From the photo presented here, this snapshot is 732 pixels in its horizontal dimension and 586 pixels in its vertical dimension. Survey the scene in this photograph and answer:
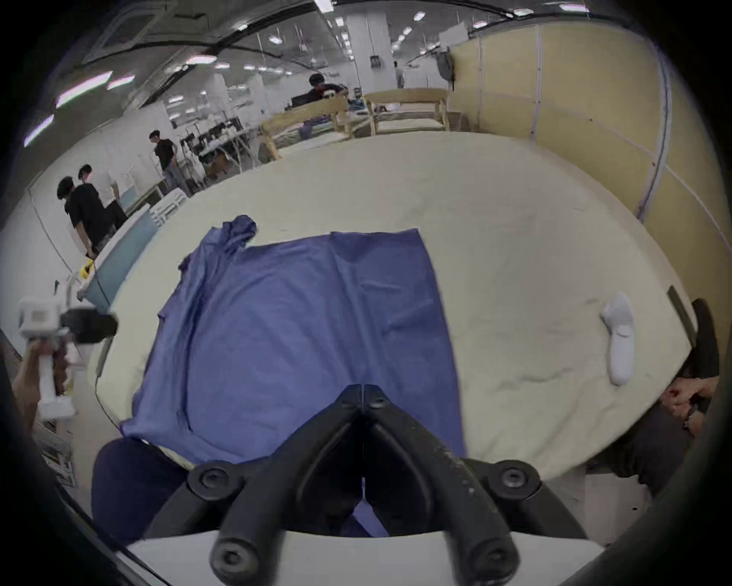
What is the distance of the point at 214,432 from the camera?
19.2 centimetres

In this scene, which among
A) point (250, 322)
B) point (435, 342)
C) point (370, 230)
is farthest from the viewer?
point (370, 230)

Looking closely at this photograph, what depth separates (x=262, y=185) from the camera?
657 mm

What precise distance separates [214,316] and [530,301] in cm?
48.0

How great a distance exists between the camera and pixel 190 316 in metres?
0.308

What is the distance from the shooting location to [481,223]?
13.18 inches

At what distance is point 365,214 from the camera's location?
0.401 metres

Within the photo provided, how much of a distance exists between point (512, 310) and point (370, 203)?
0.335m

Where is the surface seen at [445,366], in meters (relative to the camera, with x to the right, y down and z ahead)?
(0.082, 0.075, 0.205)

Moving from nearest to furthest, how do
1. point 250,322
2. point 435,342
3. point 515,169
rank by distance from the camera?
point 435,342, point 250,322, point 515,169

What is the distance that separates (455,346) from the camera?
220 mm

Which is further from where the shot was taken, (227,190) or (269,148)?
(269,148)

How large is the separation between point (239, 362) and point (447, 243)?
349mm

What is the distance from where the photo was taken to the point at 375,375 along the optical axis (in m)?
0.214

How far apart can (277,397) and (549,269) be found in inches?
16.29

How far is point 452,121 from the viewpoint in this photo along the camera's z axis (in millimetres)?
1420

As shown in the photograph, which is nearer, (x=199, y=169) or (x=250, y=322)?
(x=250, y=322)

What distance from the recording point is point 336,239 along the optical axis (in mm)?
362

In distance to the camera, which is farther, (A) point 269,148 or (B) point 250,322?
(A) point 269,148

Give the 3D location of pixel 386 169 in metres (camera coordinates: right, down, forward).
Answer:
(0.055, -0.343, 0.535)

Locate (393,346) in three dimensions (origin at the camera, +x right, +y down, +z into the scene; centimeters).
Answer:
(3.0, 5.8, 23.0)

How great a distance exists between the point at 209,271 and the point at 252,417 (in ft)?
1.043

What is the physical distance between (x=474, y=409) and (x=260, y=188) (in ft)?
2.709
